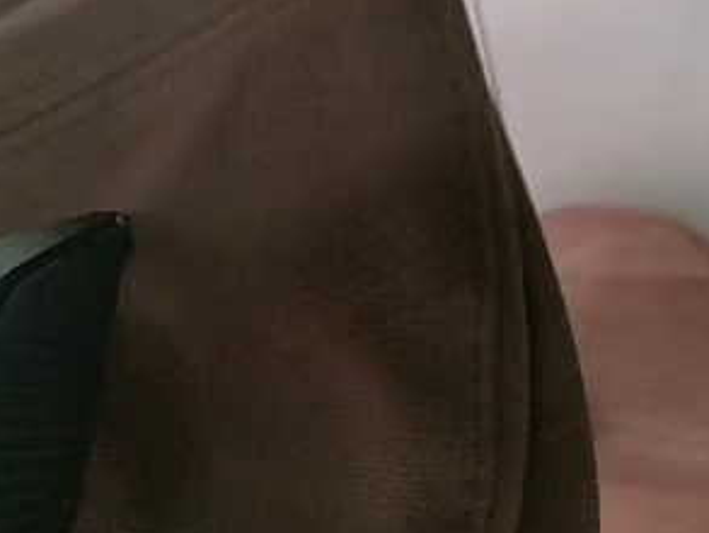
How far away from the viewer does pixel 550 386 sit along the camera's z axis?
0.322 ft

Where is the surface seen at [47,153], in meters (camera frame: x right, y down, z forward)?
(-0.037, -0.014, 0.116)

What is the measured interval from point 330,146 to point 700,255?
0.684ft

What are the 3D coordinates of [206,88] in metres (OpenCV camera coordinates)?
(-0.017, -0.021, 0.110)

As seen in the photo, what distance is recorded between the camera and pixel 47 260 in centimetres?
8.2

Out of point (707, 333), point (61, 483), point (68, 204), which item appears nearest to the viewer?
point (61, 483)

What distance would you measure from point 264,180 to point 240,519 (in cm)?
3.5

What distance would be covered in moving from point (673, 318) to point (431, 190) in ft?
0.688

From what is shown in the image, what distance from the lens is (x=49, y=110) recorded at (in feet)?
0.384

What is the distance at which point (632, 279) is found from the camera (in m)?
0.299

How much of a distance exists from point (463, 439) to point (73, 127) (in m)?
0.060

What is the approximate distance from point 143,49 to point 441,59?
3.7cm

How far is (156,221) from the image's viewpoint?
0.108 m

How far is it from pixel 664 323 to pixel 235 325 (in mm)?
216

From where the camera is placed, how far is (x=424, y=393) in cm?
9.4

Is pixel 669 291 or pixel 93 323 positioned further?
pixel 669 291

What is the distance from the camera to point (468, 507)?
3.63 inches

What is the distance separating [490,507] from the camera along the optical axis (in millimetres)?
92

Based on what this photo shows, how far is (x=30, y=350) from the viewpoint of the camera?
0.078 m

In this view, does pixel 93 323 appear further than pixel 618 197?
No

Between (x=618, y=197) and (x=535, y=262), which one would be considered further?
(x=618, y=197)

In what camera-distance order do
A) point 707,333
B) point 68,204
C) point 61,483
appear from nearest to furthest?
point 61,483
point 68,204
point 707,333

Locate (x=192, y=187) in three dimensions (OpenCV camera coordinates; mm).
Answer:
(-18, -9, 107)
